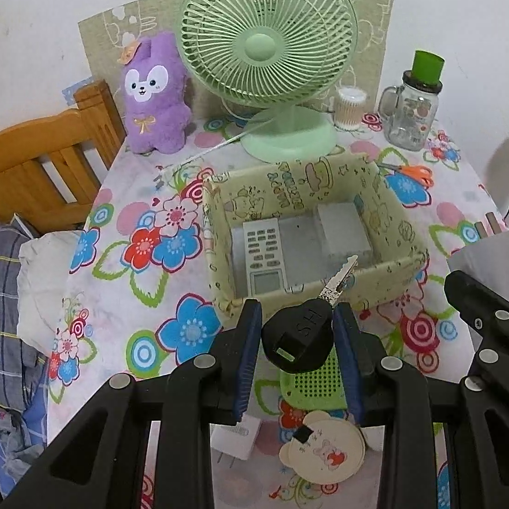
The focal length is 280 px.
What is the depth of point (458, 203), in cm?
41.4
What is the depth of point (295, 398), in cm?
24.6
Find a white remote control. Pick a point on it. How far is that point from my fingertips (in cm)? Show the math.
Where the fingertips would meet: pixel (294, 308), depth ≈ 13.1 cm
White remote control: pixel (264, 267), depth ≈ 31.0 cm
Forward = object depth - fingertip depth = 31.0 - 13.1 = 17.9 cm
Right of the fingertips ≈ -3.3 cm
Down from the fingertips ≈ 0.1 cm
Distance = sqrt(forward^2 + right^2 + down^2) = sqrt(17.9^2 + (-3.3)^2 + 0.1^2) = 18.2 cm
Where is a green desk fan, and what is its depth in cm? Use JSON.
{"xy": [269, 27], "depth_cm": 23.8}
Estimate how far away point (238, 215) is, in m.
0.340
